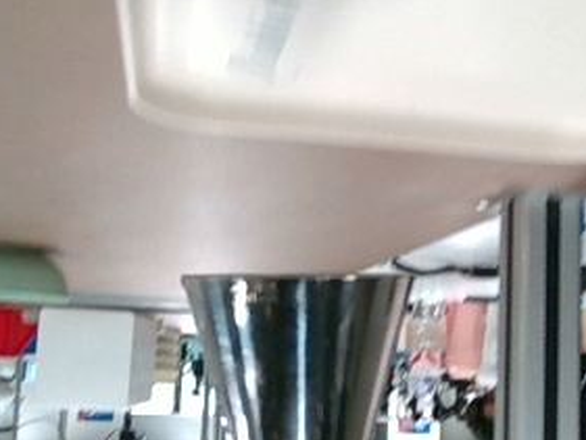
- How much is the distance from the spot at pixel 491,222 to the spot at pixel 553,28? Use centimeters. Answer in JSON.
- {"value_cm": 39.3}
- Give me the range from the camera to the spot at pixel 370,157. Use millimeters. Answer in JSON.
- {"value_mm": 446}
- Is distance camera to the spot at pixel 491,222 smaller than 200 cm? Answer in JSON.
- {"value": true}
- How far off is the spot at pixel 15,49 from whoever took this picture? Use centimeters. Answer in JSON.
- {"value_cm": 31.2}
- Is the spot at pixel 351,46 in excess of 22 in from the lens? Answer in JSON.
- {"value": false}
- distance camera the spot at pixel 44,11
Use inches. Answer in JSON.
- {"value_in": 10.9}
